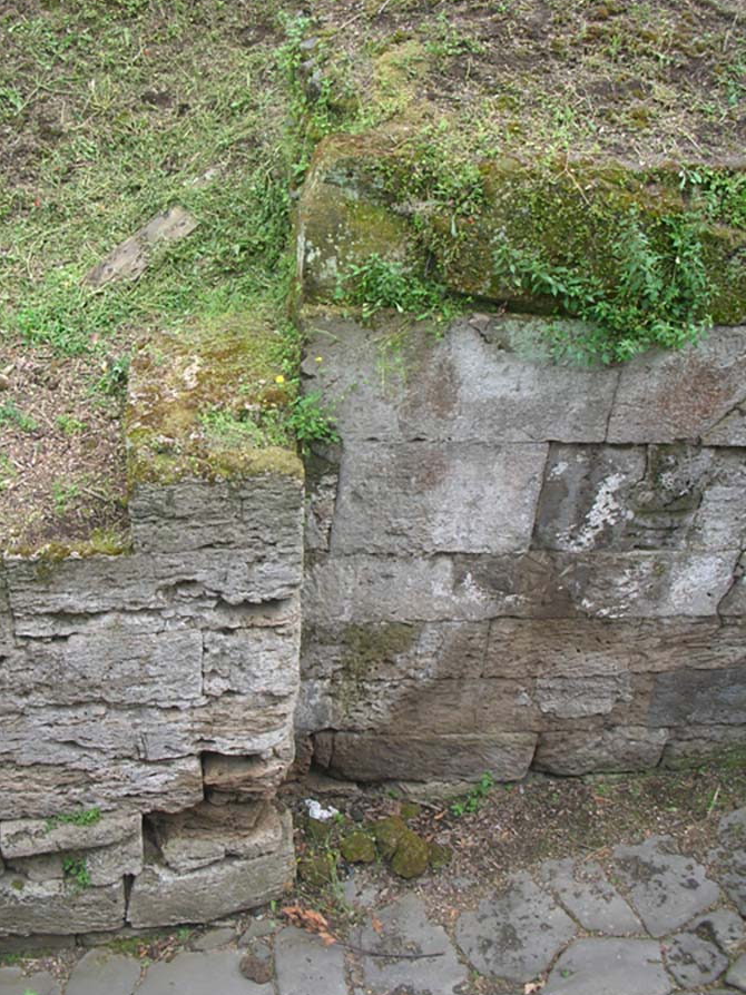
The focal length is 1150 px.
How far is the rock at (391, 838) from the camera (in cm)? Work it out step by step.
Edge pixels: (404, 820), (379, 852)
Real size ≈ 16.4 cm
Apparent size = sqrt((404 - 379)^2 + (852 - 820)^2) = 41 px
Distance from the camera = focal length * real size / apparent size = 1150 * 16.4 / 41 = 460.0 cm
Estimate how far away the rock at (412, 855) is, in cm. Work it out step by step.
Edge pixels: (409, 830), (409, 880)
Real size ≈ 19.8 cm
Apparent size = 880 - 830 = 50 px
Distance from the camera = focal length * real size / apparent size = 1150 * 19.8 / 50 = 455.4 cm
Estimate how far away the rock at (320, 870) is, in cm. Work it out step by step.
Edge pixels: (297, 870), (337, 870)
Real size ≈ 15.8 cm
Apparent size = 337 - 297 = 40 px
Distance from the camera = focal length * real size / apparent size = 1150 * 15.8 / 40 = 454.2 cm
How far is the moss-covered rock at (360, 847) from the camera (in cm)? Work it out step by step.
Edge pixels: (339, 847), (376, 847)
Real size ≈ 15.1 cm
Apparent size = 376 - 339 = 37 px
Distance from the camera = focal length * real size / apparent size = 1150 * 15.1 / 37 = 469.3 cm
